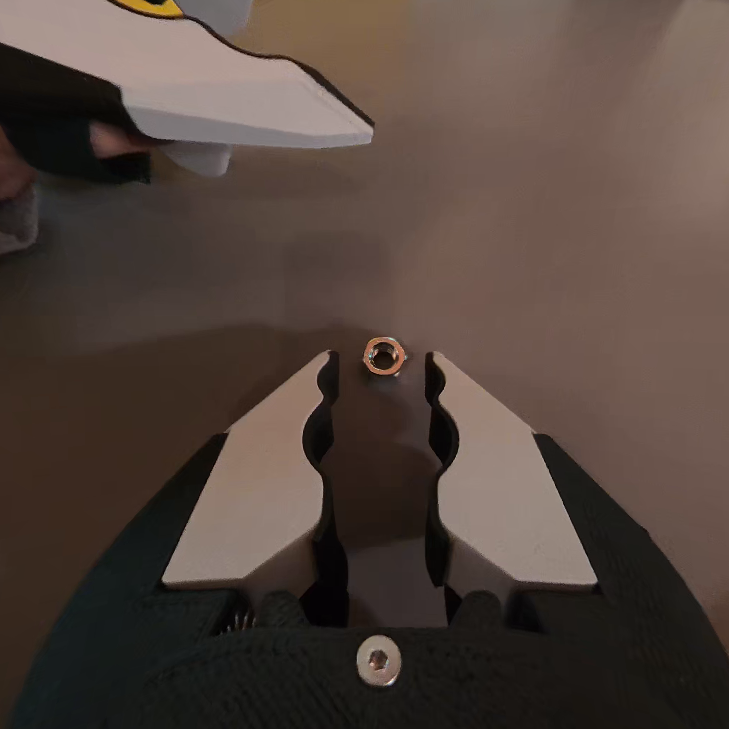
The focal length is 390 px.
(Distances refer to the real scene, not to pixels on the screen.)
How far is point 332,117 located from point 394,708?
13.2 cm

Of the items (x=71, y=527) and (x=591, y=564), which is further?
(x=71, y=527)

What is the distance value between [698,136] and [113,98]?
0.875 ft

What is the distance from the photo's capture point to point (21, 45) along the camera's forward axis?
97mm

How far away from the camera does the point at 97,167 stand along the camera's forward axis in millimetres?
128

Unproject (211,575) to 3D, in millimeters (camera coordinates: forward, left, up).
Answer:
(63, 25, -35)

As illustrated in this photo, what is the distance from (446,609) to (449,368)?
3.27 inches

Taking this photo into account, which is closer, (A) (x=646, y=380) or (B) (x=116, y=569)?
(B) (x=116, y=569)

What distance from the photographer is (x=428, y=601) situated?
0.422 ft

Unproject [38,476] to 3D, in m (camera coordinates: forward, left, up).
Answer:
(0.150, 0.121, -0.043)

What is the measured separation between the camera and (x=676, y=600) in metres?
0.055

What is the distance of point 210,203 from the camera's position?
198 millimetres

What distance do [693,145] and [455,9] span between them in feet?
0.524

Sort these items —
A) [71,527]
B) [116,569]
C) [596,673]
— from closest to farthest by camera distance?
[596,673] < [116,569] < [71,527]

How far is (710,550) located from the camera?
0.131 meters

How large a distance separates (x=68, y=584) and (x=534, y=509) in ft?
0.514

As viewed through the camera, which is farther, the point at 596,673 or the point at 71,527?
the point at 71,527

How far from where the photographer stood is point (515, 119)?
215 mm

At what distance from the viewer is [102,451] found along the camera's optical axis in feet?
0.502

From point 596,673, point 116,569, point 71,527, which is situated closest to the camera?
point 596,673

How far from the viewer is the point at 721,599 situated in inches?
4.91

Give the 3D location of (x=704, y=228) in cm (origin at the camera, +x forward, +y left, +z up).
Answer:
(18.5, -16.5, 6.4)

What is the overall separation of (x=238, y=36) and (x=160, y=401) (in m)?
0.220
